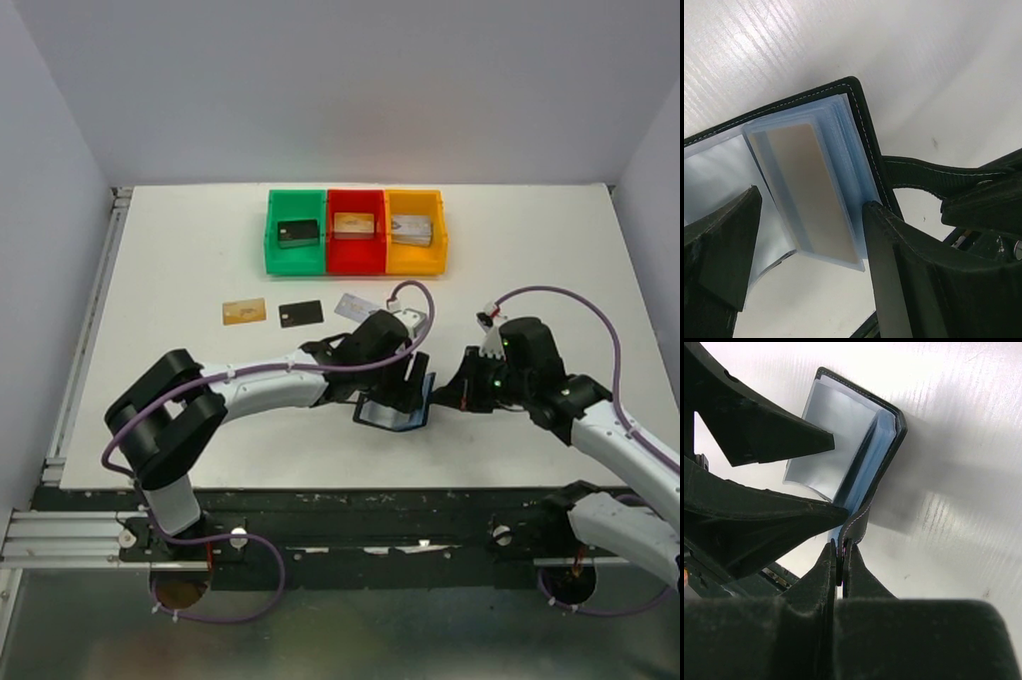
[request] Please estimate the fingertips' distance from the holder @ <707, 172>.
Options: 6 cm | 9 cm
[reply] 6 cm
